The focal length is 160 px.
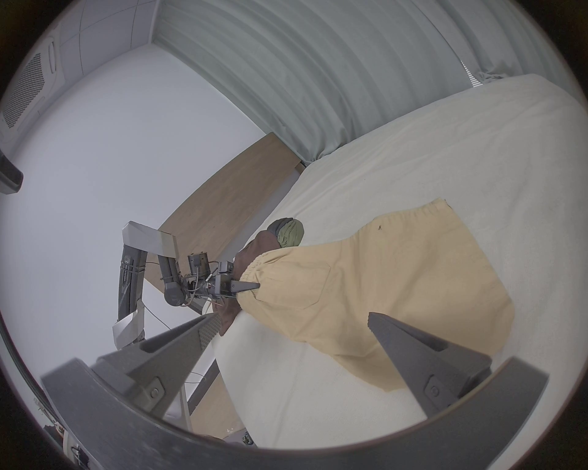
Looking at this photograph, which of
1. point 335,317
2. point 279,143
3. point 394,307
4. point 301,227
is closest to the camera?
point 394,307

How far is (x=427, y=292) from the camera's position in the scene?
0.165 metres

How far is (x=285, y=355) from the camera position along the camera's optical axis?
264mm

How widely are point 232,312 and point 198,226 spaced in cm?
64.7

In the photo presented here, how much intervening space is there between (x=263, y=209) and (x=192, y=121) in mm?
949

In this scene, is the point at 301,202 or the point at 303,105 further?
the point at 303,105

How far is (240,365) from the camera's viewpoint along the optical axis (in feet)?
1.026

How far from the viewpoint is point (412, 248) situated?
0.691 ft

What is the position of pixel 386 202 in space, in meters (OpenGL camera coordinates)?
(0.232, 0.083, -0.357)

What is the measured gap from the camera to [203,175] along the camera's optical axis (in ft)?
3.267

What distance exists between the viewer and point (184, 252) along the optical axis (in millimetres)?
835

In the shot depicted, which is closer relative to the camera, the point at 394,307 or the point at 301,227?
the point at 394,307

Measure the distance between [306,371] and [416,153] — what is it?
630 millimetres

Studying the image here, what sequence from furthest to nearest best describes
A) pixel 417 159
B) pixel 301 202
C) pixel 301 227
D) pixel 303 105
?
1. pixel 303 105
2. pixel 301 202
3. pixel 301 227
4. pixel 417 159

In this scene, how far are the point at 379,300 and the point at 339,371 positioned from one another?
120 mm

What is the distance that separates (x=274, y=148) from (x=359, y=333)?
144.1 cm

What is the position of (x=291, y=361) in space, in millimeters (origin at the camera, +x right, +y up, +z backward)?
(-4, -232, -247)

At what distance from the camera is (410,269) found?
0.197 m

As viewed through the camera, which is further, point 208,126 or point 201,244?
point 208,126

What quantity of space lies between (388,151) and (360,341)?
0.647 m

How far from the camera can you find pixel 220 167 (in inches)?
42.05

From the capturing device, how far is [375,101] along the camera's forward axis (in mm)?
761

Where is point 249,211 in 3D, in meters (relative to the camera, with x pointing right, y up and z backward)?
(-0.312, 0.172, -1.094)
